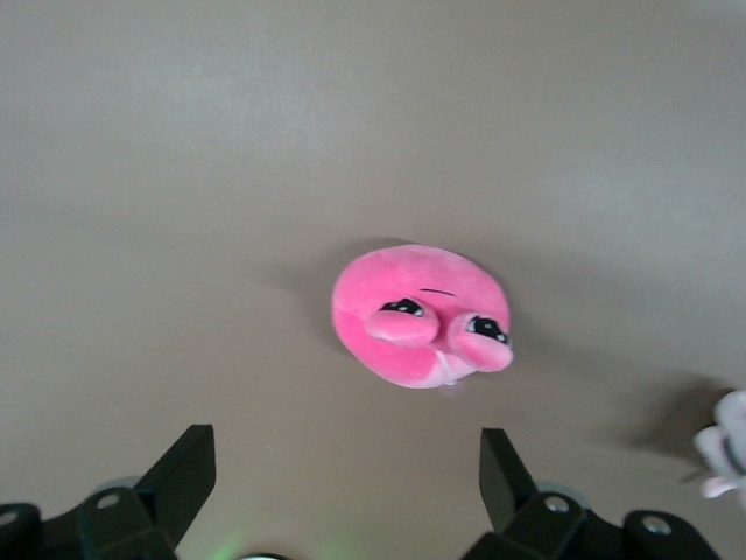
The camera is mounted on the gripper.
The pink toy @ [417, 312] lies to the gripper's right.
In this camera frame, the fingers aim at the pink toy @ [417, 312] once they move up.
Ignoring sideways offset, the pink toy @ [417, 312] is ahead of the fingertips along the gripper's axis by 22.7 centimetres.
